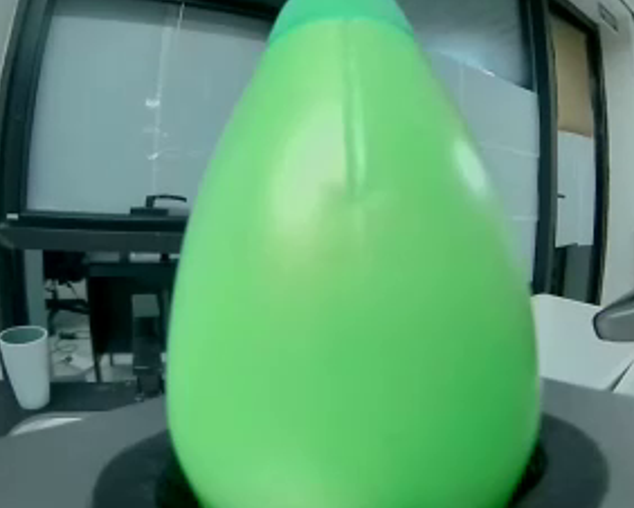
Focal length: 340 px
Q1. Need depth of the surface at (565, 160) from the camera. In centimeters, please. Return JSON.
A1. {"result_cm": 189.6}

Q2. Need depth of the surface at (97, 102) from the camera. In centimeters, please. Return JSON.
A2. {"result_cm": 89.6}

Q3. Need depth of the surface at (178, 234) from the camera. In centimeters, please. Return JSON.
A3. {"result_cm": 100.6}

